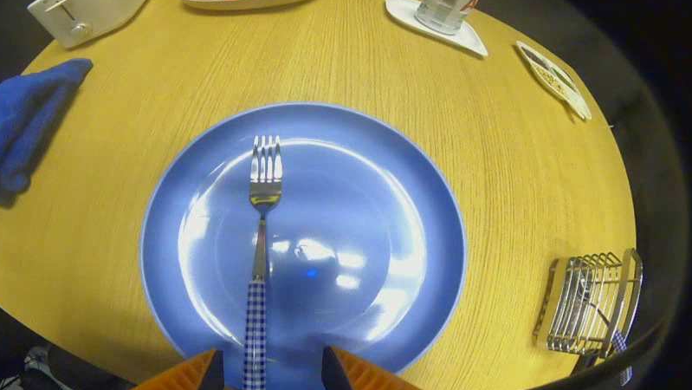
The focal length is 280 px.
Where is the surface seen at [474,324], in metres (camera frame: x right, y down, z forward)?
(0.108, 0.106, 0.186)

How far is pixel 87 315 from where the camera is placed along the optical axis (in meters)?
0.128

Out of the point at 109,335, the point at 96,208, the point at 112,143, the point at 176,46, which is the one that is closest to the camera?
the point at 109,335

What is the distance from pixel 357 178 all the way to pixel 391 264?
69mm

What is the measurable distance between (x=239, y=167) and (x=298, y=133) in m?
0.049

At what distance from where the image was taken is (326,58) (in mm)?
250

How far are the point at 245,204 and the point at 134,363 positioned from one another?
6.29 inches

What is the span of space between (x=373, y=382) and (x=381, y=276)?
8.8 centimetres

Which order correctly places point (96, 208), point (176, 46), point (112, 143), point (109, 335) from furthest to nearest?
point (176, 46) > point (112, 143) > point (96, 208) > point (109, 335)

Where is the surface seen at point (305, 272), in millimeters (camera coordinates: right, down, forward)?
(-24, 55, 170)

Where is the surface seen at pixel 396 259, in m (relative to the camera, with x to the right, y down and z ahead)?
(0.035, 0.047, 0.183)

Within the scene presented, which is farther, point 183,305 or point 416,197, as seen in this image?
point 416,197

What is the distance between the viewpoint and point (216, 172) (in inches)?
6.84

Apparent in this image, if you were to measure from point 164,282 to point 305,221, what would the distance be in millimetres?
99

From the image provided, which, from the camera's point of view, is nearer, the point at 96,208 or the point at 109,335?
the point at 109,335

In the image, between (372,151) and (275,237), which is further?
(372,151)

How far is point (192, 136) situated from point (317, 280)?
0.156 meters

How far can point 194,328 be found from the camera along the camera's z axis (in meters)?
0.132

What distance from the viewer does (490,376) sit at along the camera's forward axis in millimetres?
173

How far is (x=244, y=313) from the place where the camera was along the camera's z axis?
0.151 metres

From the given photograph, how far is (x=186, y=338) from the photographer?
12.3cm

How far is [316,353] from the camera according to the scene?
0.151m

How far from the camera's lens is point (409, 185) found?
196 millimetres
